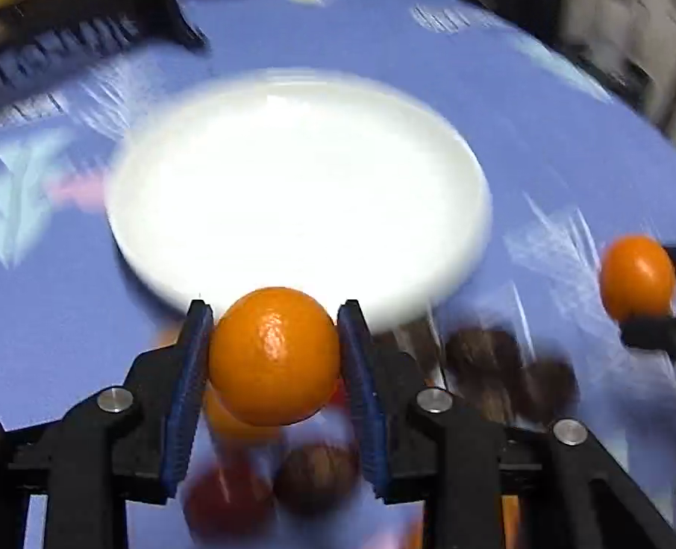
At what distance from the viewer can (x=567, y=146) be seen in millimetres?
383

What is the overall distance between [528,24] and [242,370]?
1.670m

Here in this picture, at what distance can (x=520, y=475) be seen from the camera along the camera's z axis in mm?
73

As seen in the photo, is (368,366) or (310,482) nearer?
(368,366)

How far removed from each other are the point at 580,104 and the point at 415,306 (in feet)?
1.164

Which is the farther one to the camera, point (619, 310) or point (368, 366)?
point (619, 310)

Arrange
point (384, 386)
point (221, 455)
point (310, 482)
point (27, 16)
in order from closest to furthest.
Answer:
1. point (384, 386)
2. point (310, 482)
3. point (221, 455)
4. point (27, 16)

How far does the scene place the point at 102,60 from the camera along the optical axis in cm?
46.1

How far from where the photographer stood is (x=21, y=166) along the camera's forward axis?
33.3 cm

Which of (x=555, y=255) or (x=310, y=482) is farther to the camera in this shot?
(x=555, y=255)

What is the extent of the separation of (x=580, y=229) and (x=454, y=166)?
113 millimetres

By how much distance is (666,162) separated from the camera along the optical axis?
1.239 ft

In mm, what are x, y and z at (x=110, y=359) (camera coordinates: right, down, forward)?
(-127, 52, 236)

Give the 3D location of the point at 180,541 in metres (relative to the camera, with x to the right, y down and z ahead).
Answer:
(-0.066, 0.128, 0.180)

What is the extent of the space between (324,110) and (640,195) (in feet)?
0.986

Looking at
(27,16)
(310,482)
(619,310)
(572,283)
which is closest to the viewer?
(619,310)

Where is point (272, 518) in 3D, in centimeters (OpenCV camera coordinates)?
(-2.6, 11.5, 19.2)

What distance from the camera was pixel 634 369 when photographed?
0.244m

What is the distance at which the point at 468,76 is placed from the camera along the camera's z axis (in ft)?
1.484

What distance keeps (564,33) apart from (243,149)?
5.232ft

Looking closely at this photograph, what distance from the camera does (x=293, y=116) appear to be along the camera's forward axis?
376 millimetres

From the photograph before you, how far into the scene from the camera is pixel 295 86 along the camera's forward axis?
376 millimetres

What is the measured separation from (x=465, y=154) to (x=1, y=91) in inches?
18.66
